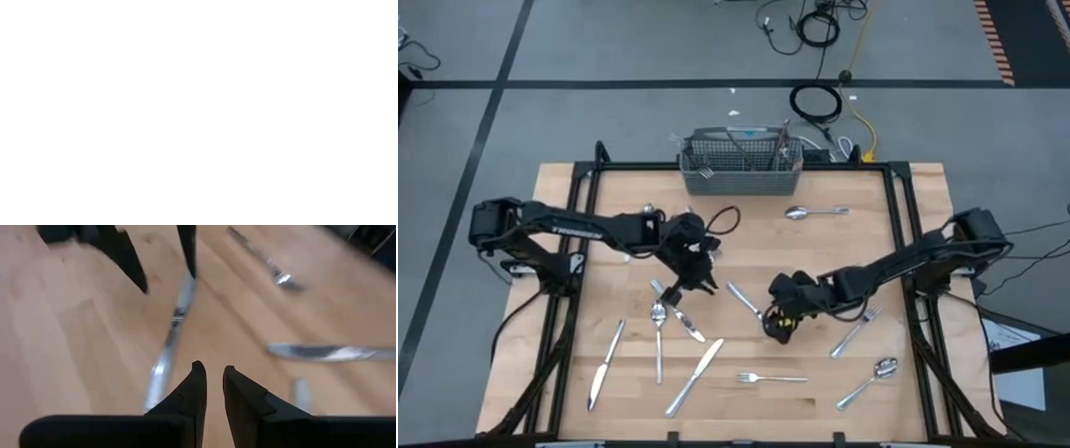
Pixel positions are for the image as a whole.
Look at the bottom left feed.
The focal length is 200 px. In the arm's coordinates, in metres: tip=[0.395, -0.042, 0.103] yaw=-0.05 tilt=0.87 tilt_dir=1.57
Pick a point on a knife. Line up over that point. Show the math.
Knife: at (170, 337)
Spot straight below the gripper: (216, 410)
Gap right in the picture ≈ -0.051 m
Gap up in the picture ≈ 0.086 m
Picture right, in the arm's axes = (cos(yaw), sin(yaw)) = (cos(-0.05), sin(-0.05)) = (0.999, -0.050)
Picture up, in the arm's axes = (-sin(yaw), cos(yaw)) = (0.050, 0.999)
Move = gap right × picture right + gap up × picture up = -0.051 × (0.999, -0.050) + 0.086 × (0.050, 0.999) = (-0.047, 0.088) m
Target = tip + move = (0.395, -0.042) + (-0.047, 0.088) = (0.348, 0.046) m
Distance to move = √((-0.047)² + 0.088²) = 0.100 m
Already lined up (within 0.02 m)? 0.100 ≥ 0.02, so no
